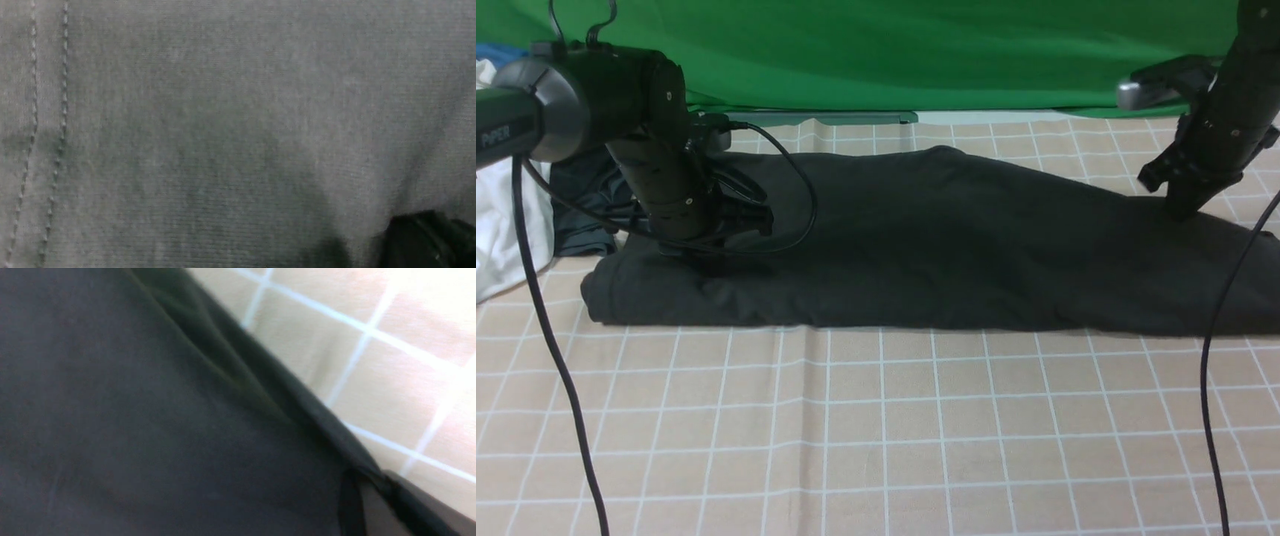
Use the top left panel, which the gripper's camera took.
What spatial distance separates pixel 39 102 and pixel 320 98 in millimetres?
54

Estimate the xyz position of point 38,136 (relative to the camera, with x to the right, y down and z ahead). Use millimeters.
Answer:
(-38, 1, 103)

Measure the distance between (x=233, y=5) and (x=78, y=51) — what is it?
32 mm

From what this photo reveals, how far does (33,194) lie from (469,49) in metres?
0.088

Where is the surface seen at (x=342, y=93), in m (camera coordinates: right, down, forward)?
(0.020, -0.008, 0.108)

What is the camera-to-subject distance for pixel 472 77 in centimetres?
11.0

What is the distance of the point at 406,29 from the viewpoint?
108mm

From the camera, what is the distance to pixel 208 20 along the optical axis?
0.106 m

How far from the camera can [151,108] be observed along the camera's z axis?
10.5 centimetres

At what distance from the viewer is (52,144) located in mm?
102

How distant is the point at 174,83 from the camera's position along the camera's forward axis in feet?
0.348

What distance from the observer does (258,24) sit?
4.21 inches

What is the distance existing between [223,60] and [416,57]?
38 mm

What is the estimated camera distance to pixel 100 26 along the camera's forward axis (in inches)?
4.13

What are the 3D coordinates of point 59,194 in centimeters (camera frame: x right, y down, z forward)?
(-3.3, 1.1, 10.0)

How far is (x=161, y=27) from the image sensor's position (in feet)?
0.347
